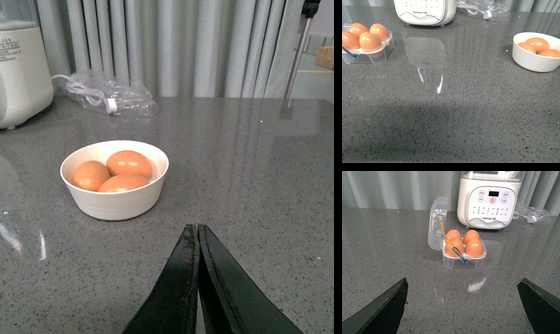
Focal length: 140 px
**Check the distance from my fingertips to the box @ (461, 263).**
0.199 meters.

